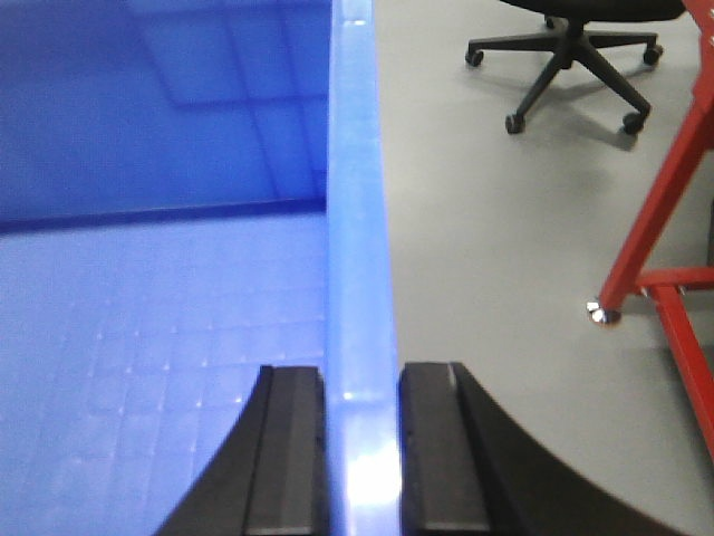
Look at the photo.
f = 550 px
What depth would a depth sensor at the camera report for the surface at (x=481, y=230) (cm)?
Roughly 142.8 cm
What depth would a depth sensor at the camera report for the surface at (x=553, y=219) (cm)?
Roughly 142.6 cm
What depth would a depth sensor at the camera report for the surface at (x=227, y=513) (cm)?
Roughly 7.2 cm
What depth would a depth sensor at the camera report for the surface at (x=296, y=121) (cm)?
Roughly 30.3 cm
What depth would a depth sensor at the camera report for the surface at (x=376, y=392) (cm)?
Roughly 10.8 cm
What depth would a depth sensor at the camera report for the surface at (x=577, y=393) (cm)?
Roughly 110.9 cm
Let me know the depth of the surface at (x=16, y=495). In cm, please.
Roughly 26.0 cm
